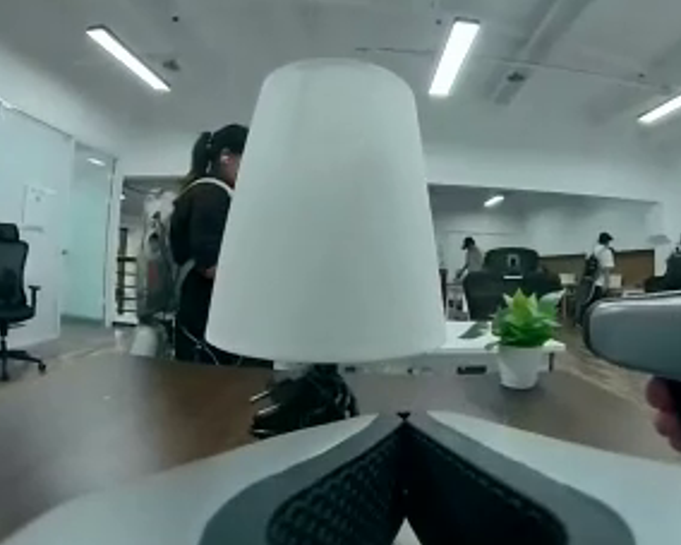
Prompt: Locate a lamp with one point. Not visible? Then just say missing.
Response: (329,222)

Prompt: How far off is point (456,92) from whoever took this picture (meters)?
Response: 4.48

Prompt: How big is the depth gap between point (646,10) and point (547,390) (meters)?
Response: 1.42

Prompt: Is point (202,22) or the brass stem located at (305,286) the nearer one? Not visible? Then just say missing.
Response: missing

